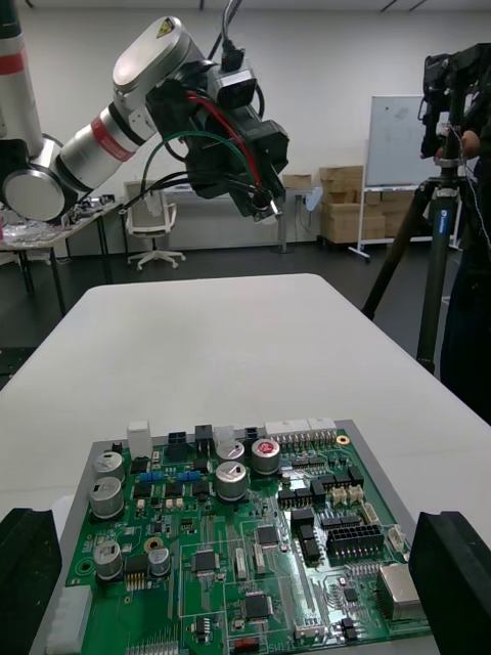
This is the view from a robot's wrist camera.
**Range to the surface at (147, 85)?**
The camera is separated from the surface at (147, 85) by 0.464 metres.

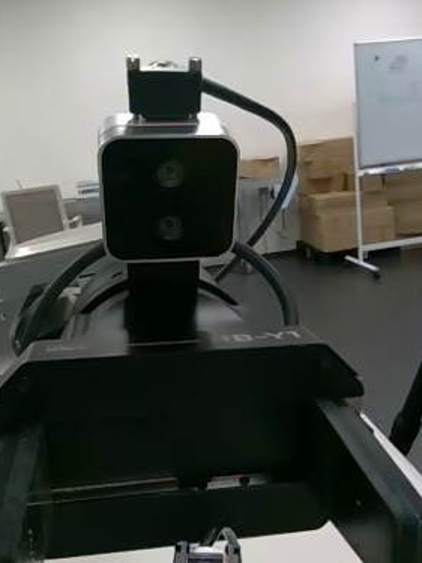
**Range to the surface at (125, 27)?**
The camera is separated from the surface at (125, 27) by 4.646 metres.

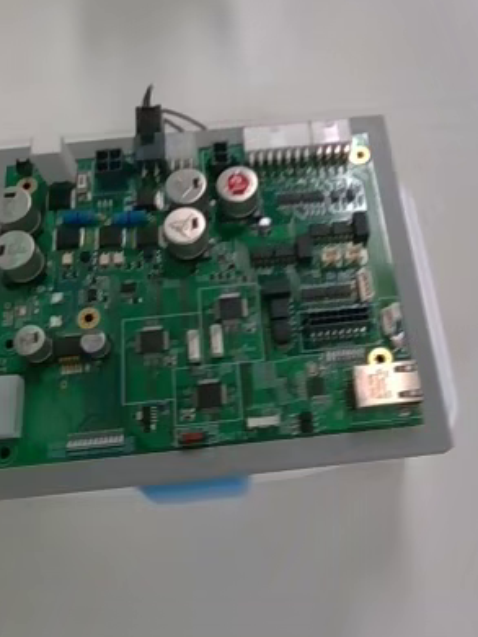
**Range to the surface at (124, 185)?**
The camera is separated from the surface at (124, 185) by 0.295 metres.

